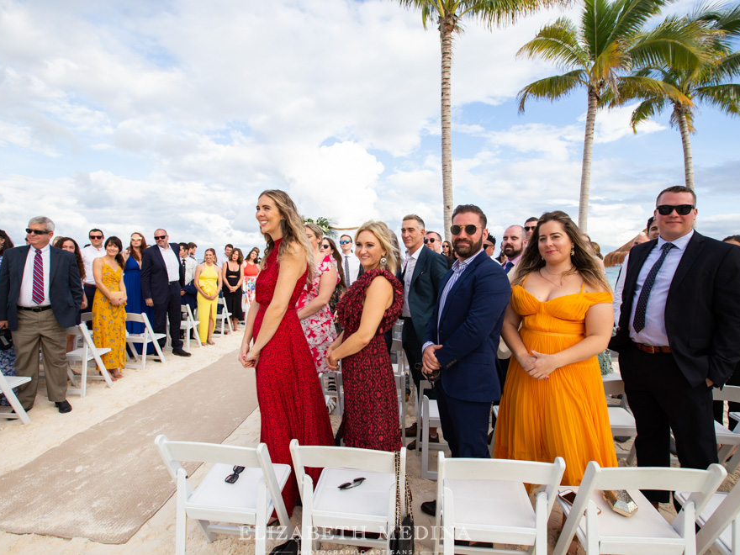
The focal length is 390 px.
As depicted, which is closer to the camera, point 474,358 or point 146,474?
point 474,358

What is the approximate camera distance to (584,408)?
7.58 feet

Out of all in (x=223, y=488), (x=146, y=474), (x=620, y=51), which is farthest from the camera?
(x=620, y=51)

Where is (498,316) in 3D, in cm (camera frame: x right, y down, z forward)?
(75, 23, 234)

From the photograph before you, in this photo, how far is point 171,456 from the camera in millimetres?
1890

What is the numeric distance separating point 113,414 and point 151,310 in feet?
9.59

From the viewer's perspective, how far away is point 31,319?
4267mm

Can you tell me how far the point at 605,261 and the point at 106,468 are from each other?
6975 mm

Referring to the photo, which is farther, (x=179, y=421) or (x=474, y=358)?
(x=179, y=421)

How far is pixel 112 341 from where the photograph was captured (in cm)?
575

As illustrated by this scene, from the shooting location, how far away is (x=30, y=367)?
172 inches

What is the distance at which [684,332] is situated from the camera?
8.11 feet

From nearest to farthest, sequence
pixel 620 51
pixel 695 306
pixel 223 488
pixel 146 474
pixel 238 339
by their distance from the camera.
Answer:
pixel 223 488, pixel 695 306, pixel 146 474, pixel 238 339, pixel 620 51

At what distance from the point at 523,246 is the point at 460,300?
9.21 feet

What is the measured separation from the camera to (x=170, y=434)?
158 inches

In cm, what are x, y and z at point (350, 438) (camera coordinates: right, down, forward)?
(-13, 104, 252)

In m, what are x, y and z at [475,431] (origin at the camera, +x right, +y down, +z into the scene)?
(0.65, 0.95, 2.42)

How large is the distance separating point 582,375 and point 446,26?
9740 millimetres

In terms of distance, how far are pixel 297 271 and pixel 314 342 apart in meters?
1.74

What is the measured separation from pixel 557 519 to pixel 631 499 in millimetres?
918

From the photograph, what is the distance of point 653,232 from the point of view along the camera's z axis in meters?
4.08

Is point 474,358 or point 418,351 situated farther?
point 418,351

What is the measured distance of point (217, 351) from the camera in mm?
7768
